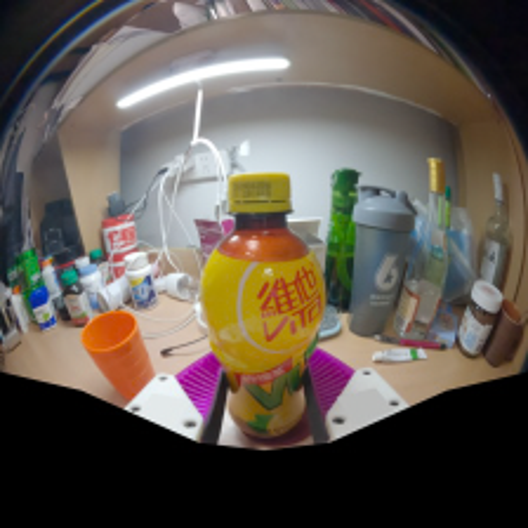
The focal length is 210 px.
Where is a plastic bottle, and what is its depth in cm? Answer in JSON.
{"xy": [262, 288], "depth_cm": 7.7}
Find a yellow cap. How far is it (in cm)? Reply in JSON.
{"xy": [253, 192], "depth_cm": 7.9}
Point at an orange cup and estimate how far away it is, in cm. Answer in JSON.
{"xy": [126, 366], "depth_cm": 14.7}
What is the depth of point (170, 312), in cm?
36.2
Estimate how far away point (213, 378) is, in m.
0.101
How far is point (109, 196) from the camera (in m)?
0.384
